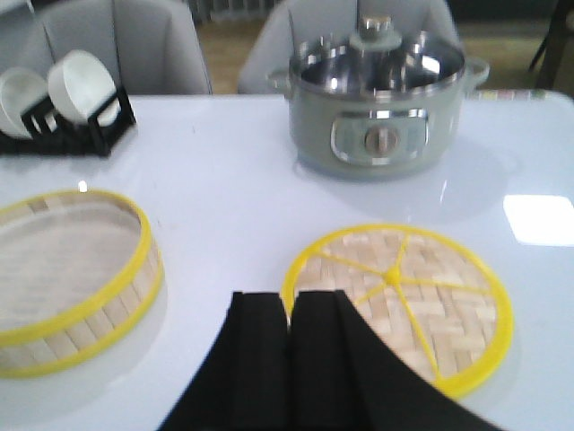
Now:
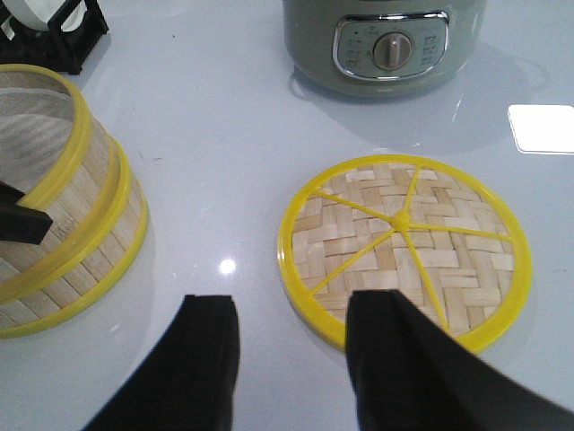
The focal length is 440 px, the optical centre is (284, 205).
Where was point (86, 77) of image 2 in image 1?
[114, 159]
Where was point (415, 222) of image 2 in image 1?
[405, 277]
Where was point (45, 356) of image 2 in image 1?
[59, 398]
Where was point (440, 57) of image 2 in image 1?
[423, 146]
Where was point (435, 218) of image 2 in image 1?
[423, 275]
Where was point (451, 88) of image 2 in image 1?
[436, 172]
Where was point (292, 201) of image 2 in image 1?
[295, 261]
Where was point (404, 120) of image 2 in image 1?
[394, 197]
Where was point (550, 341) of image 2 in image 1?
[535, 388]
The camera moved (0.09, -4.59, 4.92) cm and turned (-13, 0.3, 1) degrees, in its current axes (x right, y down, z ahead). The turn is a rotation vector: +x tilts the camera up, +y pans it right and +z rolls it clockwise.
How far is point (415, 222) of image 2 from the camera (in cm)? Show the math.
Match in image 1: (405, 277)
Lens distortion: small
Without the rotation = (405, 277) rotated by (13, -0.3, -1) degrees = (402, 174)
Parallax in y = 174 − 222 = -48 px
Pixels from centre = 174 − 205 = -31 px
Depth = (focal length × move down − pixels from centre × move ahead) ÷ parallax = (440 × (-4.59) − (-31) × 4.92) ÷ (-48) = (-2019.6 − (-152.52)) ÷ (-48) = -1867.08 ÷ (-48) = 38.9 cm
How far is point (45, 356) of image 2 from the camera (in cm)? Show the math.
Match in image 1: (59, 398)
Lens distortion: small
Without the rotation = (59, 398) rotated by (13, -0.3, -1) degrees = (74, 292)
Parallax in y = 292 − 356 = -64 px
Pixels from centre = 292 − 205 = 87 px
Depth = (focal length × move down − pixels from centre × move ahead) ÷ parallax = (440 × (-4.59) − 87 × 4.92) ÷ (-64) = (-2019.6 − 428.04) ÷ (-64) = -2447.64 ÷ (-64) = 38.2 cm
